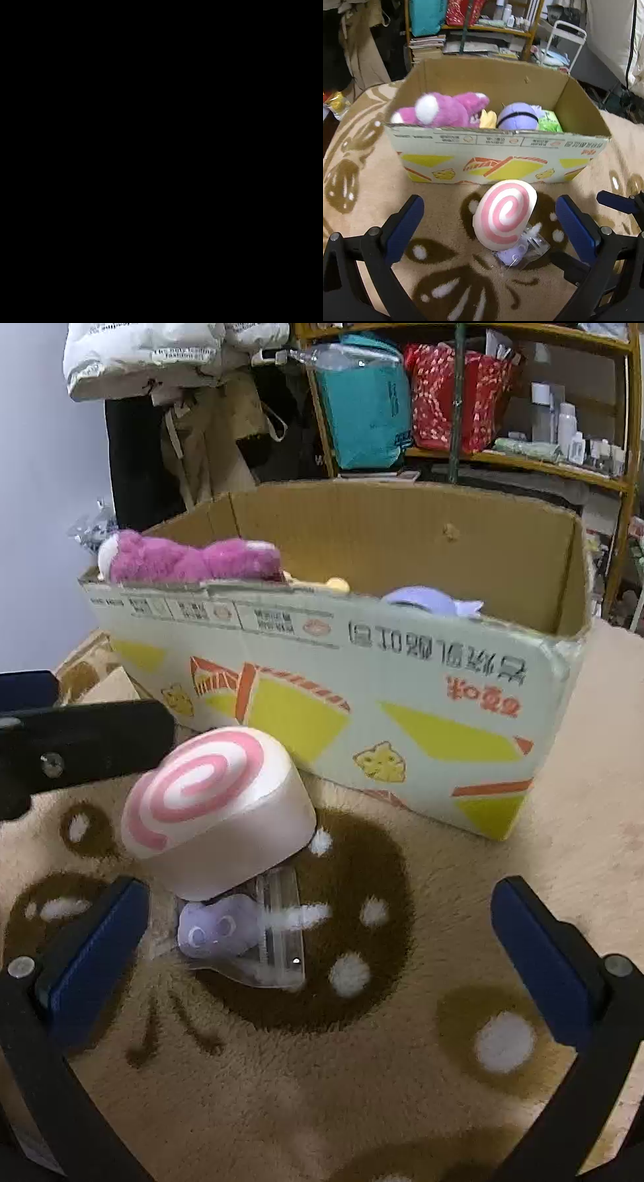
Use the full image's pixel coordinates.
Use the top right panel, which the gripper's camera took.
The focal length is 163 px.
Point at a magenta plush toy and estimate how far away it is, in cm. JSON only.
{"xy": [442, 110], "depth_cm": 11.5}
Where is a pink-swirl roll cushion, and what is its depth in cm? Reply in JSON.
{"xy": [505, 217], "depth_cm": 14.6}
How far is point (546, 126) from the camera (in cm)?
25.2
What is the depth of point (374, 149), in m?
0.223
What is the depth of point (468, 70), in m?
0.217
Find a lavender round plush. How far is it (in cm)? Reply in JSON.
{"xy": [517, 119], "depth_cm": 23.0}
